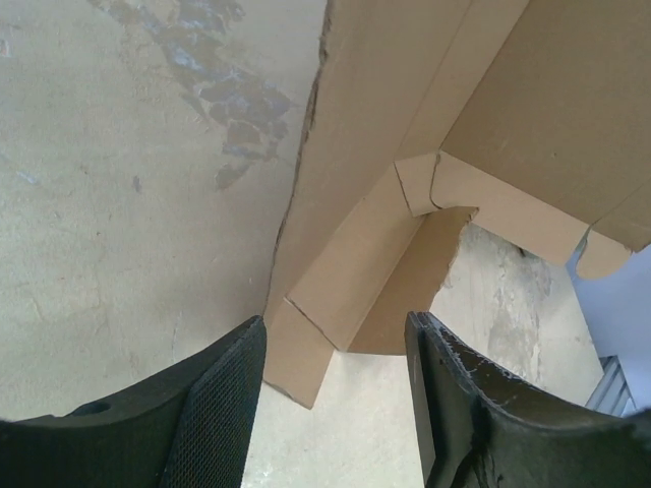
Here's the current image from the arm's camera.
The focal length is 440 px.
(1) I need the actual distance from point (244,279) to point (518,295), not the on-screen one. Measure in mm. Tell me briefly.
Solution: The real-world distance between point (244,279) and point (518,295) is approximately 394mm.
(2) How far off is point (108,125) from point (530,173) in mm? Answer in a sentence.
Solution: The actual distance between point (530,173) and point (108,125) is close to 362mm.
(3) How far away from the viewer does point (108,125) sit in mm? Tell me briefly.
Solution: The scene depth at point (108,125) is 272mm.
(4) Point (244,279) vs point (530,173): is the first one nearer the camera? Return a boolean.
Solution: True
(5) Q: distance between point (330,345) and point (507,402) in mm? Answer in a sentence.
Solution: In the real scene, point (330,345) and point (507,402) are separated by 259mm, point to point.
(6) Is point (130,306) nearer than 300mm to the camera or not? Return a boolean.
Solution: True
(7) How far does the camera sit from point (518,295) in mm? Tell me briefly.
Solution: The estimated depth of point (518,295) from the camera is 546mm.
